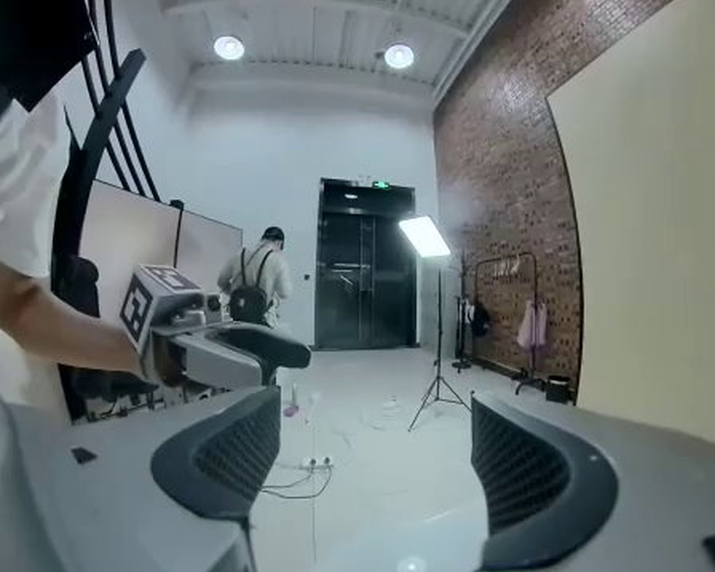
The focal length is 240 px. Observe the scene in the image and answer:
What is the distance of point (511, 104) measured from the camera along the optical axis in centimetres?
230.1

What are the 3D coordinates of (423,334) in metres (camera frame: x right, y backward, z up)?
(1.217, -4.313, -0.912)

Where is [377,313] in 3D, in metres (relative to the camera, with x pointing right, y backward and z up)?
(0.364, -4.417, -0.519)

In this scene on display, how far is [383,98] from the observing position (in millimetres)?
4411

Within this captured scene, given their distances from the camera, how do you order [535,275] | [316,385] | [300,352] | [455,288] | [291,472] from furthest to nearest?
[455,288] > [316,385] > [535,275] > [291,472] > [300,352]

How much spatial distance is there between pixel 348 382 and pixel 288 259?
2391 millimetres

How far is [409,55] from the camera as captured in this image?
3028 millimetres

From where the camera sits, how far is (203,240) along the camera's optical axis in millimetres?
2258

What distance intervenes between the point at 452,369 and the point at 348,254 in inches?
102.28

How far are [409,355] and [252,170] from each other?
14.143 ft

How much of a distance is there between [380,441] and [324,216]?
370.6 cm

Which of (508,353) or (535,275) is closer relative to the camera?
(535,275)

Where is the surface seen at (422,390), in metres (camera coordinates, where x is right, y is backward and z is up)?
(0.673, -2.399, -1.121)

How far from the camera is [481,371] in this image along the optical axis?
288.7 cm

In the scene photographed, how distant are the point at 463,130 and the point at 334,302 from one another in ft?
12.595

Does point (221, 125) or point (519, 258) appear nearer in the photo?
point (519, 258)

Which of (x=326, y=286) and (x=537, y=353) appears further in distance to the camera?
(x=326, y=286)

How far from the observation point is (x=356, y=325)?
4.348m

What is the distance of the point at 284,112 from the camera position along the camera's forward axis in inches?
161.34

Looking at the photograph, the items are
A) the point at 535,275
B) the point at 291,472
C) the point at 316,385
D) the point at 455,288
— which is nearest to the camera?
the point at 291,472

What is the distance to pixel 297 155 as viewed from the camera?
4.149m

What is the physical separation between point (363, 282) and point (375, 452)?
322.0 cm

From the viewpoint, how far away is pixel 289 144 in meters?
4.123
